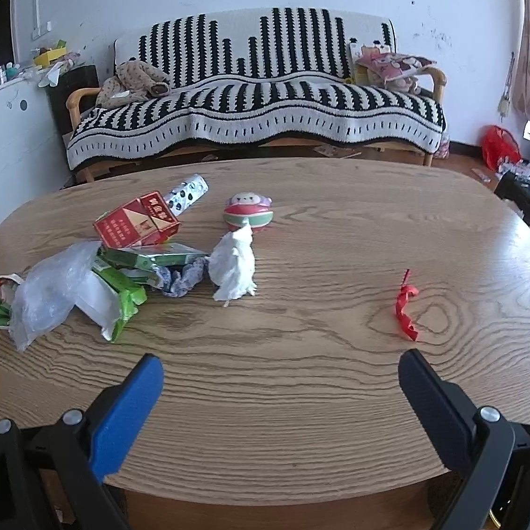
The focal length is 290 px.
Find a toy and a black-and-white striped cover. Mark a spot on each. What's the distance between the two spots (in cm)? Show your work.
Toy: at (244, 206), depth ≈ 35.0 cm
Black-and-white striped cover: at (288, 89), depth ≈ 98.5 cm
Difference in the image plane ≈ 66.5 cm
Depth difference = 98.5 - 35.0 = 63.5 cm
Straight-line distance = √(difference in the image plane² + depth difference²) = √(66.5² + 63.5²) = 91.9 cm
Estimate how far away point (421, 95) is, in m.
1.038
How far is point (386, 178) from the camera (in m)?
0.488
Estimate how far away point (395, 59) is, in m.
0.992
